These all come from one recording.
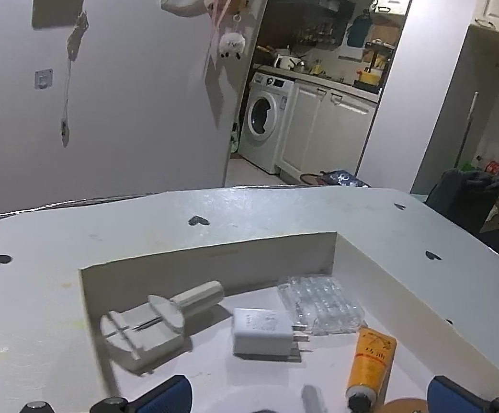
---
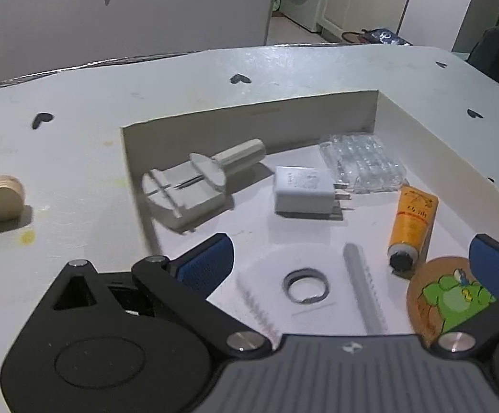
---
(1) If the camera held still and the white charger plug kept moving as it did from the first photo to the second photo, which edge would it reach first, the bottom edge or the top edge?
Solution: the top edge
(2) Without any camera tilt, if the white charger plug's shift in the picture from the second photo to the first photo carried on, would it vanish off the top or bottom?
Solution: bottom
